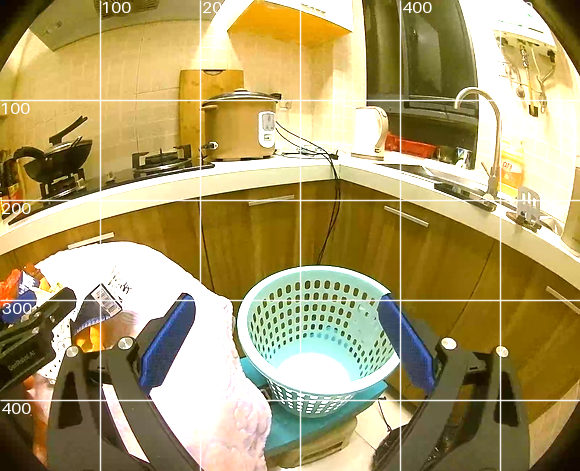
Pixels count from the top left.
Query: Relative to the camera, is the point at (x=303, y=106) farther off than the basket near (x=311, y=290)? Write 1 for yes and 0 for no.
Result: 1
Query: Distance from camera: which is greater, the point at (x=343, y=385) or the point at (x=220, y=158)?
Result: The point at (x=220, y=158)
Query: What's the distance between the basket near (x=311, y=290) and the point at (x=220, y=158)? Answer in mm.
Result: 510 millimetres
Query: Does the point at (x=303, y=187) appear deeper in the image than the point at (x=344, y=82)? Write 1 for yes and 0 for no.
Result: 0
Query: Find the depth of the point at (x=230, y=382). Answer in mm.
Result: 188 millimetres
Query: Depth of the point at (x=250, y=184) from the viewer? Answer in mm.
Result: 547 millimetres
